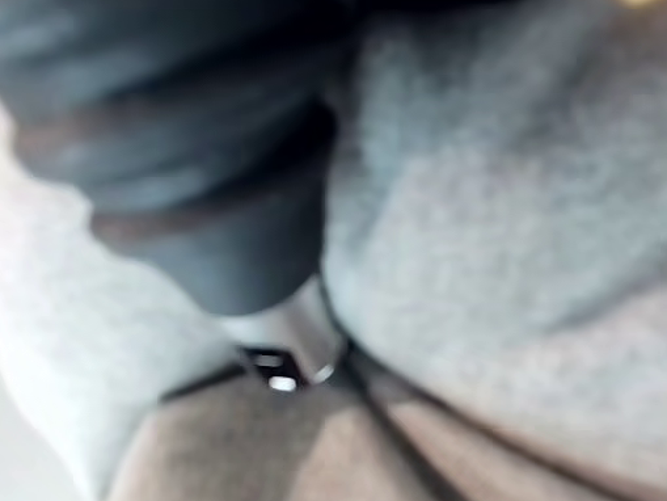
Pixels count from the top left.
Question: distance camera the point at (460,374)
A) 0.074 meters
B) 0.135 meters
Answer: A)

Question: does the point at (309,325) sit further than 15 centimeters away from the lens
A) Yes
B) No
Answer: B)

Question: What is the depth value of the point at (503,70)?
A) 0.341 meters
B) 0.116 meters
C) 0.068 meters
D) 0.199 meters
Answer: C)

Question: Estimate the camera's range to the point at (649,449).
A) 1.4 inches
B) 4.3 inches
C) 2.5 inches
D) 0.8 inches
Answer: C)

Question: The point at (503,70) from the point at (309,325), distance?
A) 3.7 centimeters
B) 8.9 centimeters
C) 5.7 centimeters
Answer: C)

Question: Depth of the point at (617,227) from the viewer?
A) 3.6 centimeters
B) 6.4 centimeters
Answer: B)

